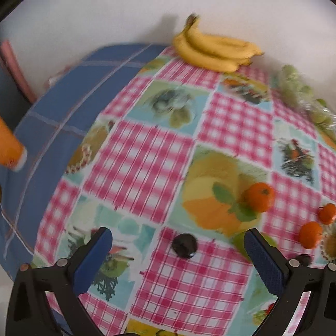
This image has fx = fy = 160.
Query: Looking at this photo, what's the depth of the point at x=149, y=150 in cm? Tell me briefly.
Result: Approximately 21.3 centimeters.
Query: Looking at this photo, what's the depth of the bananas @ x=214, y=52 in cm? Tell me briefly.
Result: Approximately 26.9 centimeters.
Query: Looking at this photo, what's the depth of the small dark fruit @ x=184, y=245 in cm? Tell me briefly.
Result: Approximately 14.3 centimeters.
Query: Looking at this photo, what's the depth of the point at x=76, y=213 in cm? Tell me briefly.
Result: Approximately 17.8 centimeters.
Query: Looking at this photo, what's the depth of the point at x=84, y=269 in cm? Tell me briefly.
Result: Approximately 6.3 centimeters.
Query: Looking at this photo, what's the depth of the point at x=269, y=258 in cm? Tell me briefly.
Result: Approximately 6.3 centimeters.
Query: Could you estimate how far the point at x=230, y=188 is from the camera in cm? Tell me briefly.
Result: Somewhere near 18.8 centimeters.
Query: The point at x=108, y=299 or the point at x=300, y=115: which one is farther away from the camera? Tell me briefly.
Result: The point at x=300, y=115 is farther.
